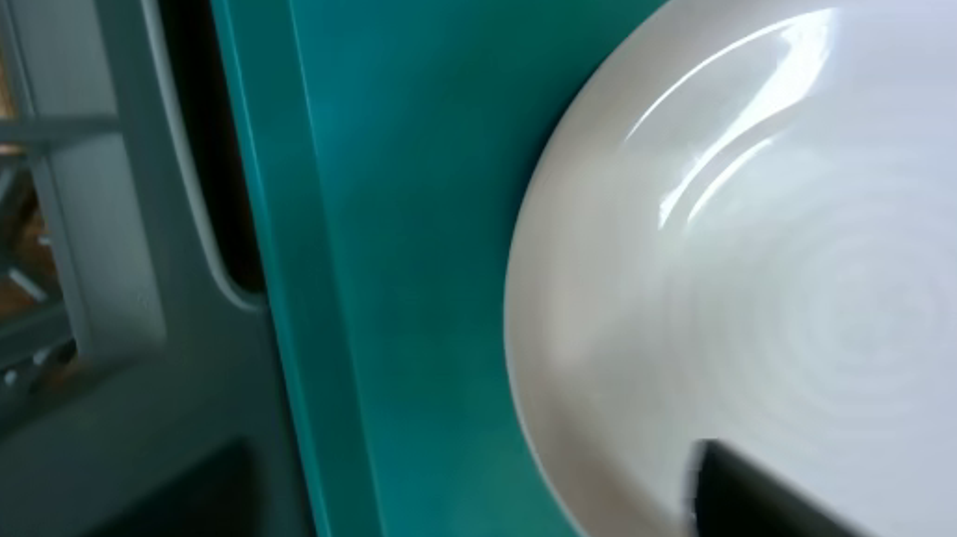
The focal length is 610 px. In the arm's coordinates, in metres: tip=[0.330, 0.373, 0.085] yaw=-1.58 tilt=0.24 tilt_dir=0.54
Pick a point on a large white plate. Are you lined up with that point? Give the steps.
Large white plate: at (790, 268)
Going straight down, the gripper lands at: (509, 314)
Error right in the image ≈ 0.072 m
Error up in the image ≈ 0.016 m
Image right, in the arm's axes = (cos(yaw), sin(yaw)) = (cos(-1.58), sin(-1.58)) = (-0.009, -1.000)
Image up, in the arm's axes = (-sin(yaw), cos(yaw)) = (1.000, -0.009)
Move = error right × image right + error up × image up = 0.072 × (-0.009, -1.000) + 0.016 × (1.000, -0.009) = (0.015, -0.072) m
Goal = tip + move = (0.330, 0.373) + (0.015, -0.072) = (0.345, 0.301) m
Length of the move = √(0.015² + (-0.072)²) = 0.074 m
Lined up (within 0.02 m)? 0.074 ≥ 0.02, so no
